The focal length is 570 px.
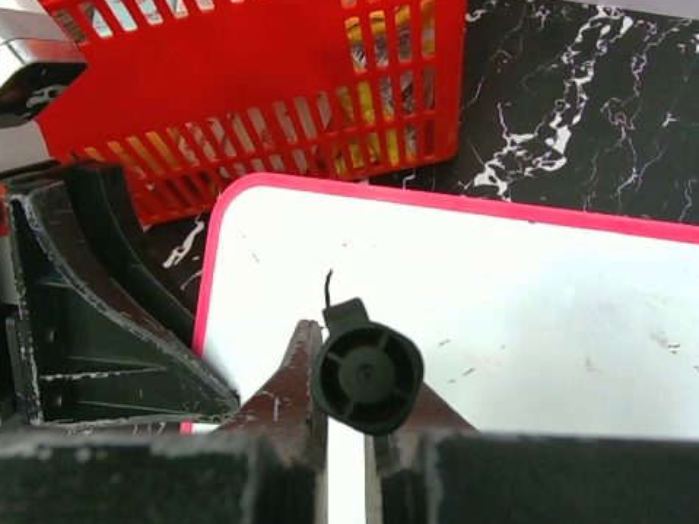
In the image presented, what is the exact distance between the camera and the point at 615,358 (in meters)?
0.189

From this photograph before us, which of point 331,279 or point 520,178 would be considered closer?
point 331,279

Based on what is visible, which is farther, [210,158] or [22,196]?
[210,158]

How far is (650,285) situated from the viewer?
18.6cm

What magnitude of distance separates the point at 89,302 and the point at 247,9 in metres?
0.196

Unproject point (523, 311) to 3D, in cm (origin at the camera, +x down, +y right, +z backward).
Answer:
(1.8, 6.1, -20.1)

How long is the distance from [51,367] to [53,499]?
221mm

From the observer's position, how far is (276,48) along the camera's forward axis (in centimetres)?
35.1

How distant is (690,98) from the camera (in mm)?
453

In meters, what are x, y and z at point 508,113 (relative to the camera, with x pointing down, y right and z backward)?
(-0.128, 0.137, -0.489)

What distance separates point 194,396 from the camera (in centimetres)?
23.6

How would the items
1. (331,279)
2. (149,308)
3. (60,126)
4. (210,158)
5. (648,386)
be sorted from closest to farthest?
(648,386)
(331,279)
(149,308)
(60,126)
(210,158)

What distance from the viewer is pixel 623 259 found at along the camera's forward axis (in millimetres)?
189

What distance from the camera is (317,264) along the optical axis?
0.233 metres

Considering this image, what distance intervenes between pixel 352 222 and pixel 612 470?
197 mm

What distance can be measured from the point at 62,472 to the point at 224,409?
212mm

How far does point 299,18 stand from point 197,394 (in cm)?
22.2

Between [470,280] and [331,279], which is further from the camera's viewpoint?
[331,279]

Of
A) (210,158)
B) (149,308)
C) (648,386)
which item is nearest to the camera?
(648,386)

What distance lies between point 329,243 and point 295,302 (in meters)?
0.029

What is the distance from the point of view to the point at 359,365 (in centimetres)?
7.6

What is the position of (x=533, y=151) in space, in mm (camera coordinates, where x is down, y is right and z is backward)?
(-90, 149, -459)

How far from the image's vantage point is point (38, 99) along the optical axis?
8.73 inches
